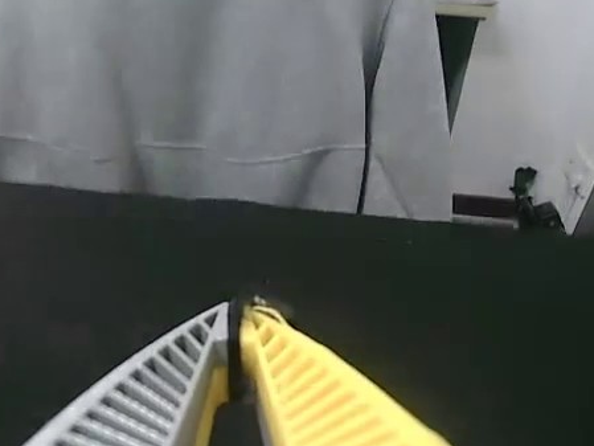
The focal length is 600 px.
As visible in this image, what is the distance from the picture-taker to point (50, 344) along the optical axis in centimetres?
39.7

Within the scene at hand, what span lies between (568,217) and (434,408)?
5.720ft

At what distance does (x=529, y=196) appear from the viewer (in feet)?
7.17

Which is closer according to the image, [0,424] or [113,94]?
[0,424]

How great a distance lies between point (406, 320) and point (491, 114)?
189.7 cm

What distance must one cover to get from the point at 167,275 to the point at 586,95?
5.669 feet

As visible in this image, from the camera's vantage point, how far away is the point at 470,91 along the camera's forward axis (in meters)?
2.19

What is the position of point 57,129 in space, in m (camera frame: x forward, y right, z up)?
(0.638, -0.259, 0.101)

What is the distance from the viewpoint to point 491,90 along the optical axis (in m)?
2.15

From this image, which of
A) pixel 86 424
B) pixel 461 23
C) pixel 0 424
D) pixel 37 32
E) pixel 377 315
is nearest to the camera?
pixel 86 424

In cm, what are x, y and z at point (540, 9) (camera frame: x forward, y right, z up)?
(195.5, 77.4, 67.9)

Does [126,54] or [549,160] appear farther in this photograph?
[549,160]

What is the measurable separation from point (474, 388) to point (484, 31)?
6.375ft

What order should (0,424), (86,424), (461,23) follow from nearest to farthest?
(86,424), (0,424), (461,23)

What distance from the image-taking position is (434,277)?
0.49 metres

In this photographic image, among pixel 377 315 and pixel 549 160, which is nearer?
pixel 377 315

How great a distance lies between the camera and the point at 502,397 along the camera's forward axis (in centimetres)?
38.5

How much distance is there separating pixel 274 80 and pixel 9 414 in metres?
0.42

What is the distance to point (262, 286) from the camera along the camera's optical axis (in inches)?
18.20

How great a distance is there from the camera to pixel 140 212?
1.772 feet

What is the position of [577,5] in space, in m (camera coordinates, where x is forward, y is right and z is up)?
(1.858, 0.845, 0.656)

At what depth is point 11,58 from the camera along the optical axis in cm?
60.6

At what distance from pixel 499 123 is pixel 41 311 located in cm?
200.7
